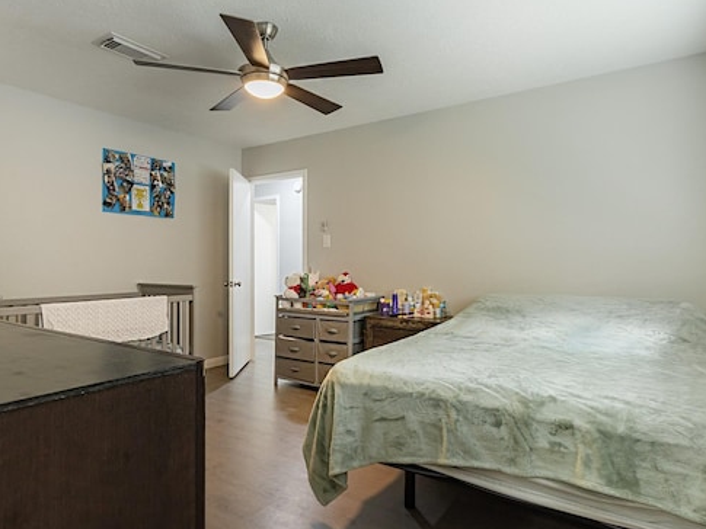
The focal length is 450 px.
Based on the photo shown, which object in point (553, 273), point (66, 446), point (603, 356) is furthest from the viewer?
point (553, 273)

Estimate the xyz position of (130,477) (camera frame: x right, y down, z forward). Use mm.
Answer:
(-401, 384, 793)

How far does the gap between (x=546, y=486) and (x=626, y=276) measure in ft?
7.01

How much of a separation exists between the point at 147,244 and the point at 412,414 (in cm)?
346

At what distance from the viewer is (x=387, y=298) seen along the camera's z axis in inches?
163

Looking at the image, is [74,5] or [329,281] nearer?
[74,5]

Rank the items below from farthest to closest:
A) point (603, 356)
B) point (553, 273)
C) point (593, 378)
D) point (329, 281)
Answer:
point (329, 281) > point (553, 273) > point (603, 356) > point (593, 378)

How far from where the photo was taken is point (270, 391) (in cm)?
387

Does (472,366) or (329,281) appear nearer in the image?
(472,366)

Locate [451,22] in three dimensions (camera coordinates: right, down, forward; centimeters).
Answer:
(54, -132, 246)

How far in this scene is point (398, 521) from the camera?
1.95 metres

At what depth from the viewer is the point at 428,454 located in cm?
166

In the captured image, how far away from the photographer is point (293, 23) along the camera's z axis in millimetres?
2466

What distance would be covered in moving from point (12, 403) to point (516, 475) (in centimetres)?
144

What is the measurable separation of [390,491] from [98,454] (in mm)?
1781

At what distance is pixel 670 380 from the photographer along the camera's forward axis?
1783 mm

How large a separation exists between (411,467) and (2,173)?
11.7 ft

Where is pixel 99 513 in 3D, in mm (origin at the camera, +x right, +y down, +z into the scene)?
(-432, 426, 750)

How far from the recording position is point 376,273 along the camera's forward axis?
4269 millimetres

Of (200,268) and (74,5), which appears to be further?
(200,268)

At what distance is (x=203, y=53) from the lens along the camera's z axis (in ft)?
9.23

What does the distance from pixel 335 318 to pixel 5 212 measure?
266cm

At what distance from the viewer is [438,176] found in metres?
3.91
